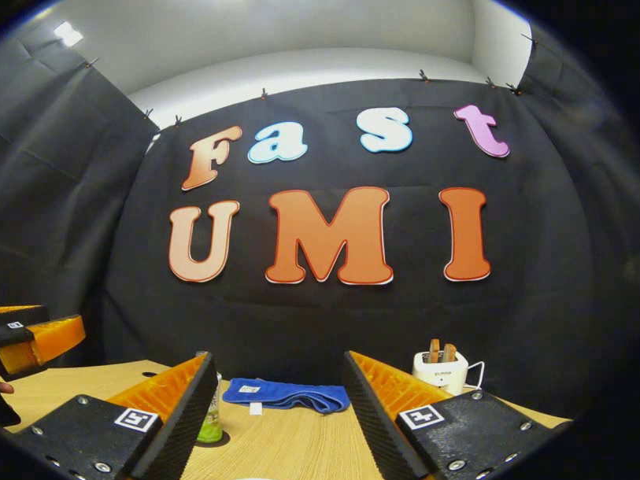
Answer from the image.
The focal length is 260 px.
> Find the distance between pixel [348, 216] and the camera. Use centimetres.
71.0 centimetres, roughly.
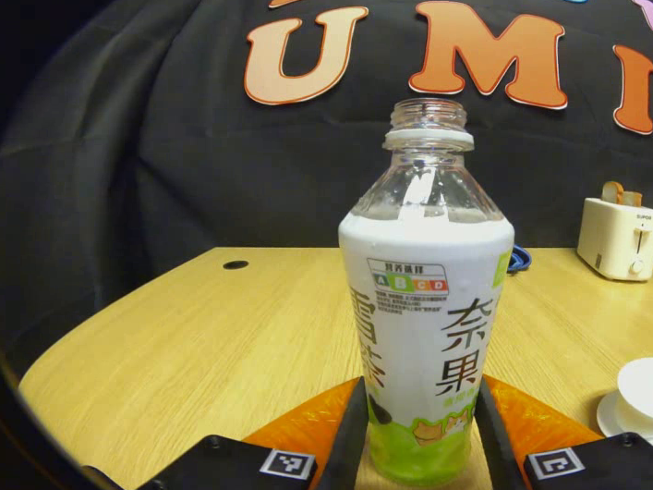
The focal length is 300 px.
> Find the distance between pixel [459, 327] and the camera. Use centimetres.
7.6 centimetres, roughly.
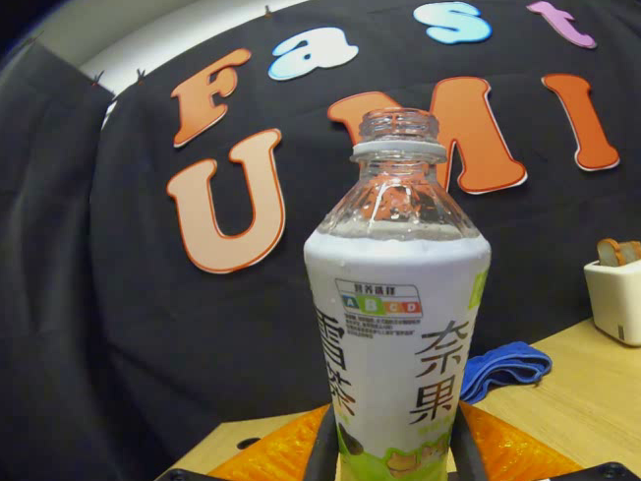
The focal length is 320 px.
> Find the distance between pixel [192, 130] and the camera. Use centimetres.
72.4 centimetres, roughly.
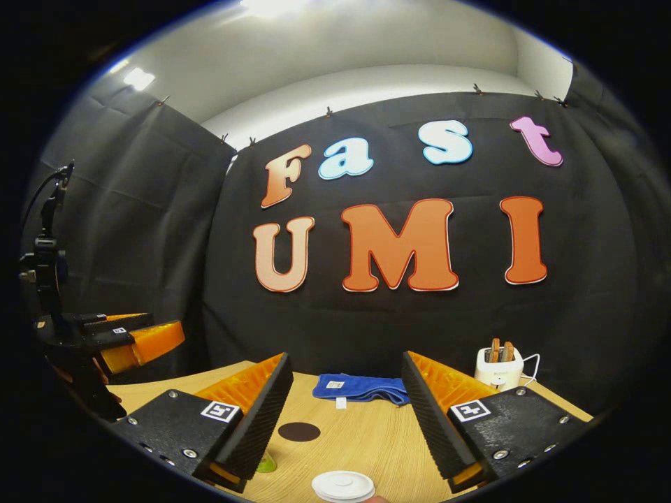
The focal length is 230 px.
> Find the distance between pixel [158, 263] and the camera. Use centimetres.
69.7 centimetres, roughly.
